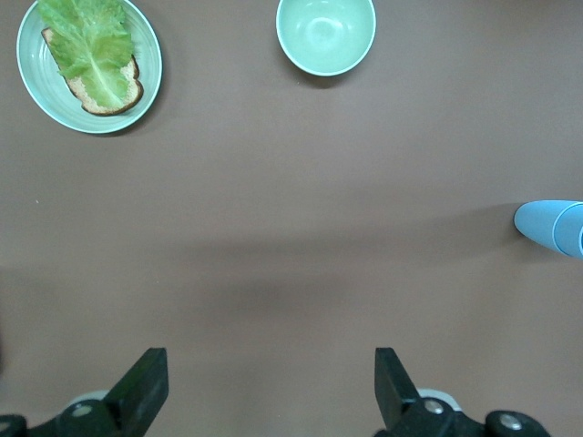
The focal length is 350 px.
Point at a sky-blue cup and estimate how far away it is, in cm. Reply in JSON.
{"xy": [539, 220], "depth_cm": 52.1}
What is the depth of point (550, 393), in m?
0.65
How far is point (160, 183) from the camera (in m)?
0.56
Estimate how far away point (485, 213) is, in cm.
58.2
